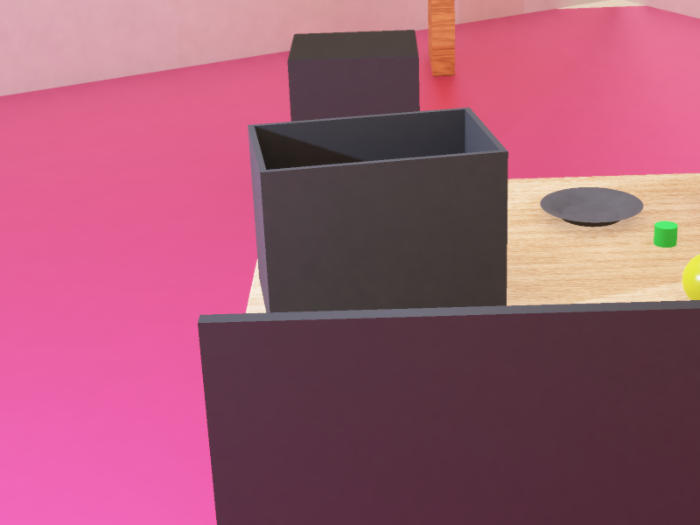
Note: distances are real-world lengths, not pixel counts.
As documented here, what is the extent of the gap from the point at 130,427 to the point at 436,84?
2717mm

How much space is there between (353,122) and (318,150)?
0.191 feet

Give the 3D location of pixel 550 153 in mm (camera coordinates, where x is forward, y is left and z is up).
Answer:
(4114, -656, 356)

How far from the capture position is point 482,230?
155.2 centimetres

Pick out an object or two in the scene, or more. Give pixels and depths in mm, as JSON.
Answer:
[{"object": "plate", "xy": [591, 206], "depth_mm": 1944}]

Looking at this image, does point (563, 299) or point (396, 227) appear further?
point (563, 299)

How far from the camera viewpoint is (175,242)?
3.52 m

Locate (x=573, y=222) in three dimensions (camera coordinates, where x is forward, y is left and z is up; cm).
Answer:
(187.7, -33.3, 5.9)

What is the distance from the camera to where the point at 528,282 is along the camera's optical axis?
5.572 feet

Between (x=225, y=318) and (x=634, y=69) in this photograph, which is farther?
(x=634, y=69)

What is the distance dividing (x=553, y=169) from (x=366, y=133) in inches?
93.31

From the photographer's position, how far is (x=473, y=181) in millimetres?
1525

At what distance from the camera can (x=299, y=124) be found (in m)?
1.67

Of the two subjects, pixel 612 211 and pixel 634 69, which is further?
pixel 634 69

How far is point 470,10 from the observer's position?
596.2 centimetres

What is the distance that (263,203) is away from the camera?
1.50 m

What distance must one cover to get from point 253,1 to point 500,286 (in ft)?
13.33

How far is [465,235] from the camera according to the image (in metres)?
1.55
